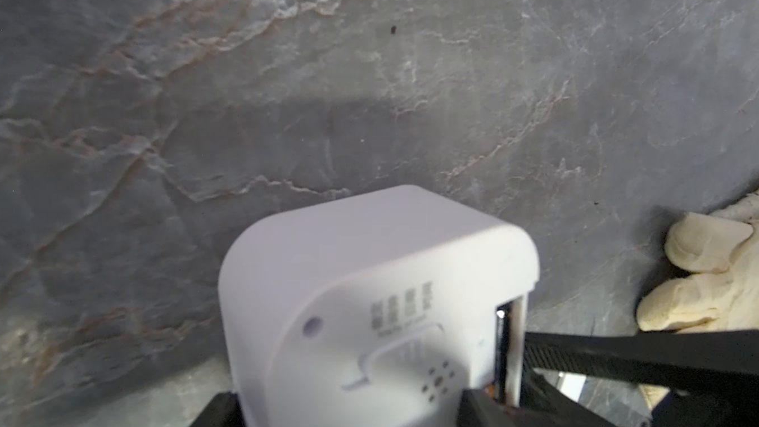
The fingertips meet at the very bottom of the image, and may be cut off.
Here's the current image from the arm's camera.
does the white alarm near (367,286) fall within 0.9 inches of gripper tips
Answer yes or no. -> no
